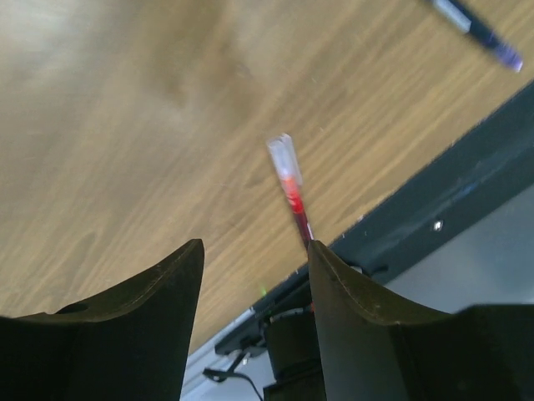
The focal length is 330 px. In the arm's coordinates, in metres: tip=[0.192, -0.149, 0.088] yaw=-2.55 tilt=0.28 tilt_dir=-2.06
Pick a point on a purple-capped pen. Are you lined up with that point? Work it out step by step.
Purple-capped pen: at (512, 56)
Spot straight below the gripper: (228, 152)
Error right in the picture ≈ 0.182 m
Error up in the picture ≈ 0.046 m
Picture right, in the arm's axes = (cos(yaw), sin(yaw)) = (cos(-2.55), sin(-2.55)) = (-0.830, -0.558)
Picture up, in the arm's axes = (-sin(yaw), cos(yaw)) = (0.558, -0.830)
Move = error right × picture right + error up × picture up = 0.182 × (-0.830, -0.558) + 0.046 × (0.558, -0.830) = (-0.125, -0.140) m
Goal = tip + move = (0.192, -0.149) + (-0.125, -0.140) = (0.067, -0.289) m
Distance to move = √((-0.125)² + (-0.140)²) = 0.188 m
Lined up (within 0.02 m)? 0.188 ≥ 0.02, so no
